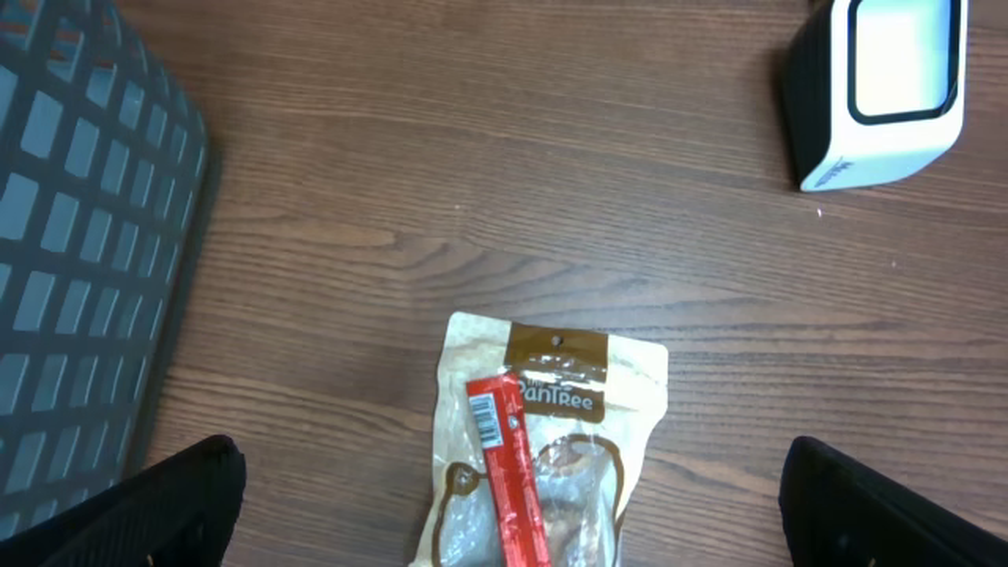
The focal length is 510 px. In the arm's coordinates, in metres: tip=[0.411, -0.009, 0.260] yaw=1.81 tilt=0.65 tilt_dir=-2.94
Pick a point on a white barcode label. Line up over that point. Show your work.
White barcode label: pixel (481, 402)
Spot straight below the gripper: (492, 410)
Error right in the picture ≈ -0.007 m
Error up in the picture ≈ 0.005 m
Picture right, in the arm's axes = (cos(yaw), sin(yaw)) = (cos(1.81), sin(1.81)) = (-0.237, 0.972)
Picture up, in the arm's axes = (-sin(yaw), cos(yaw)) = (-0.972, -0.237)
Move = error right · picture right + error up · picture up = -0.007 · (-0.237, 0.972) + 0.005 · (-0.972, -0.237) = (-0.003, -0.008) m
Goal = tip + move = (0.411, -0.009) + (-0.003, -0.008) = (0.408, -0.017) m
Distance to move = √((-0.003)² + (-0.008)²) = 0.009 m
Lined up before moving (within 0.02 m)? 0.009 < 0.02, so yes
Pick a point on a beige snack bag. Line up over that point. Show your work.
Beige snack bag: pixel (592, 375)
Spot straight below the gripper: (492, 410)
Error right in the picture ≈ 0.069 m
Error up in the picture ≈ 0.023 m
Picture right, in the arm's axes = (cos(yaw), sin(yaw)) = (cos(1.81), sin(1.81)) = (-0.237, 0.972)
Picture up, in the arm's axes = (-sin(yaw), cos(yaw)) = (-0.972, -0.237)
Move = error right · picture right + error up · picture up = 0.069 · (-0.237, 0.972) + 0.023 · (-0.972, -0.237) = (-0.039, 0.062) m
Goal = tip + move = (0.411, -0.009) + (-0.039, 0.062) = (0.372, 0.053) m
Distance to move = √((-0.039)² + 0.062²) = 0.073 m
Lined up before moving (within 0.02 m)? 0.073 ≥ 0.02, so no
